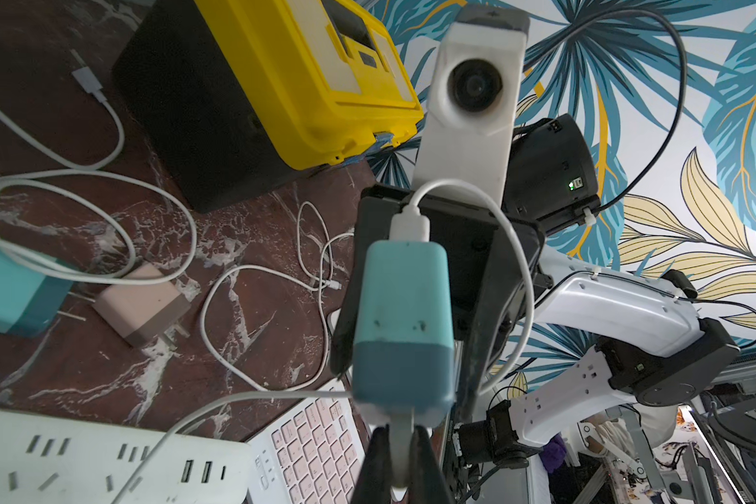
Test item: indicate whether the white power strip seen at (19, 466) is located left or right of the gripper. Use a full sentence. Relative to the end effector, the white power strip seen at (19, 466) falls on the left.
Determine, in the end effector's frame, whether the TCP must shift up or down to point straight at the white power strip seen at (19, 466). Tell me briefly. You'd move down.
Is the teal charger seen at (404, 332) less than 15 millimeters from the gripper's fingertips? no
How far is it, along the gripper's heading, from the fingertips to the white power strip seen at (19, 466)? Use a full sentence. The forward distance from the fingertips along the approach axis to the white power strip seen at (19, 466) is 3.9 centimeters.
